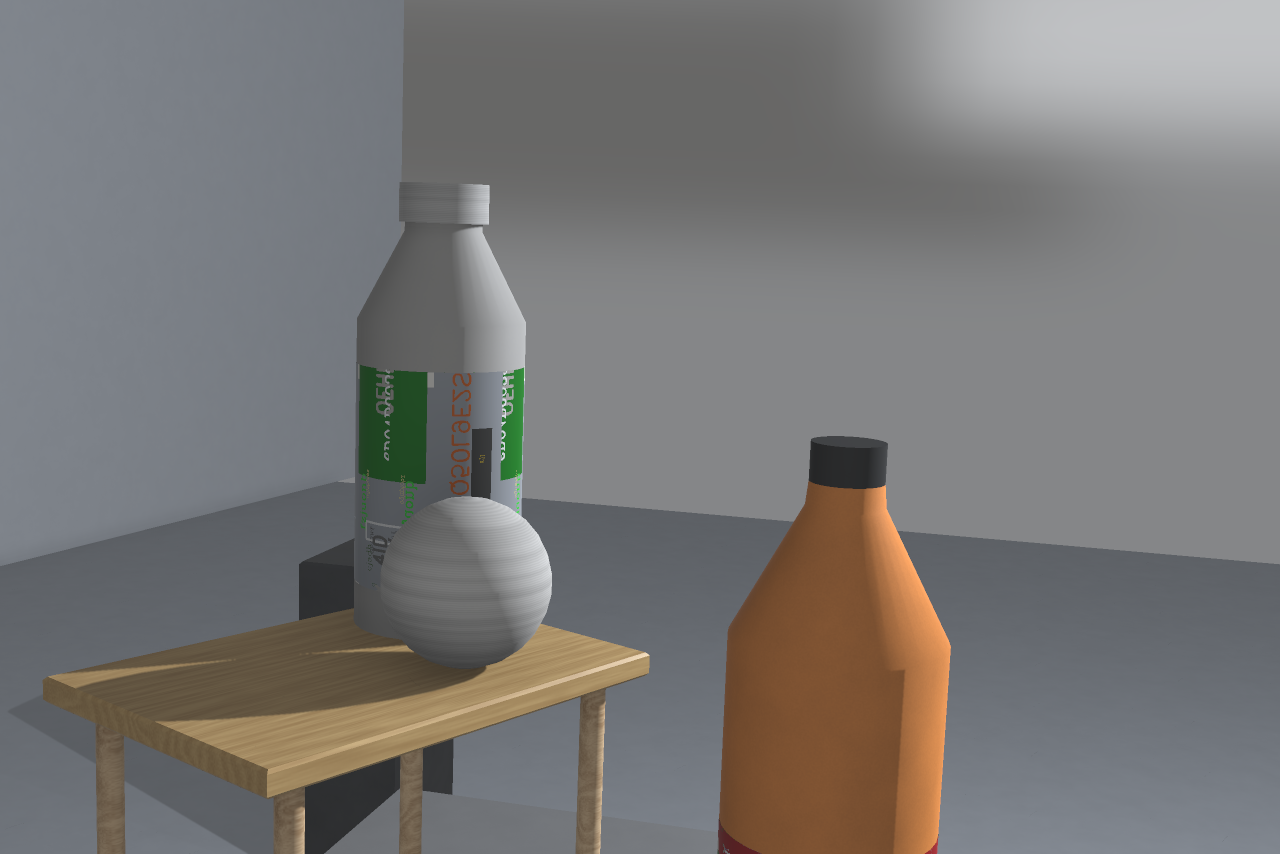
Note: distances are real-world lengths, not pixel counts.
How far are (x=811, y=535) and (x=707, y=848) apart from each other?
441mm

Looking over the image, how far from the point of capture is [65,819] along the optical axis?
2.542 m

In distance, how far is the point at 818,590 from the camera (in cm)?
57.8

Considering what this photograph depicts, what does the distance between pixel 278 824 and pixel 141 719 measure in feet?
0.170

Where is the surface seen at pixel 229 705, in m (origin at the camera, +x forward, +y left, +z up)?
(0.434, 0.116, -0.079)

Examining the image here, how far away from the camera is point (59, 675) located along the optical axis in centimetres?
45.5

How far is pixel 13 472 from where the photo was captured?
423.5cm

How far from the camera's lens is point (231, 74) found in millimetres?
4925

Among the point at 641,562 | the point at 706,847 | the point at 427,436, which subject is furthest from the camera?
the point at 641,562

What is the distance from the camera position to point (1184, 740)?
10.312ft

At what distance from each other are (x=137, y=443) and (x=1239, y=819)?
3317 millimetres

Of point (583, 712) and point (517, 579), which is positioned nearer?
point (517, 579)

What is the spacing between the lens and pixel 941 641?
0.591m

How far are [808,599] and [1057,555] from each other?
447.9 centimetres

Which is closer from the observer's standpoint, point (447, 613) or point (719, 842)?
point (447, 613)

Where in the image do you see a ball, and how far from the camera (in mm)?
(465, 582), 451 mm

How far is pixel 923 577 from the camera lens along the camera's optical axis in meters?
4.494

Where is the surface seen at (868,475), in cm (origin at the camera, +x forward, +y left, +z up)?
(58.6, -8.7, -1.9)
